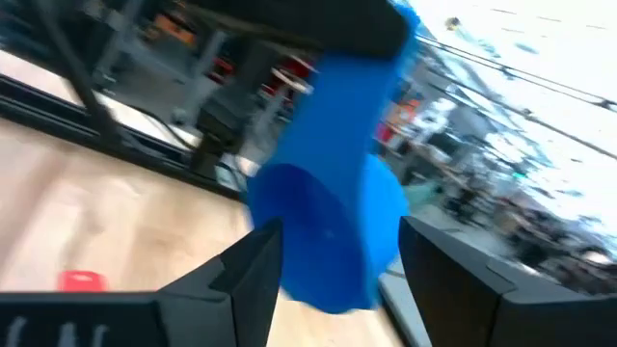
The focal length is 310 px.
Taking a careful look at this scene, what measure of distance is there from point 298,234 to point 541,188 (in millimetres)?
5392

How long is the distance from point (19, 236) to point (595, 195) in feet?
18.460

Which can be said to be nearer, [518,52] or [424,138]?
[424,138]

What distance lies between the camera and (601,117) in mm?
4105

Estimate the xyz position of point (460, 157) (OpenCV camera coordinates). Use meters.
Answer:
(2.274, -0.264, 4.678)

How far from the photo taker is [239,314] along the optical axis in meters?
0.062

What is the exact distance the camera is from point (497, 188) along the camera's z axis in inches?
180.90

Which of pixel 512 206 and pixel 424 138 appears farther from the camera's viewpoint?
pixel 512 206

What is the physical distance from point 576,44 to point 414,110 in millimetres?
2412

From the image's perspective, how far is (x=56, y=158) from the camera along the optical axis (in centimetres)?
39.2

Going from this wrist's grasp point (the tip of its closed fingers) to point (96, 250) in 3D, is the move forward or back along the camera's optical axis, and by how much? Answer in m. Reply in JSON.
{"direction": "forward", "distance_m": 0.218}

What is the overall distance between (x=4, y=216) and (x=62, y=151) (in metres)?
0.135

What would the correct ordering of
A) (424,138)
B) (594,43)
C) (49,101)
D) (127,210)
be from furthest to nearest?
1. (594,43)
2. (424,138)
3. (49,101)
4. (127,210)

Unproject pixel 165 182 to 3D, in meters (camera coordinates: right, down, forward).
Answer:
(-0.226, 0.012, 0.487)

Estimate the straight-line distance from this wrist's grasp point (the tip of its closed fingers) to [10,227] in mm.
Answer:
347

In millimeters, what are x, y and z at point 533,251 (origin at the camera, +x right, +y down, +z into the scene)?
(3140, 1065, 4317)

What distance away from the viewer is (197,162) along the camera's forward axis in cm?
51.8

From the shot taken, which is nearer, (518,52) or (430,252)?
(430,252)

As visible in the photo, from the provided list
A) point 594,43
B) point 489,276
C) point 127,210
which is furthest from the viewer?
point 594,43

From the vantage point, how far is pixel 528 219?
443.7 centimetres

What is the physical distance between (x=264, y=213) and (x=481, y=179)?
17.079 ft

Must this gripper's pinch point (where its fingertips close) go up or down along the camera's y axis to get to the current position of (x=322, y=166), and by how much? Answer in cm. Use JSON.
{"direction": "up", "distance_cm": 2.1}

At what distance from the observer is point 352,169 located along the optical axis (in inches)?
3.77

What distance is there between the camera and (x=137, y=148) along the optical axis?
0.470 metres

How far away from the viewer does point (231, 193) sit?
0.555m

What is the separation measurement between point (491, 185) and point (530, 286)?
5.267 metres

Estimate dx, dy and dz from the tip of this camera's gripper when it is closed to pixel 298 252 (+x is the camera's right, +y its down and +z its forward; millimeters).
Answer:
(-15, 10, 7)
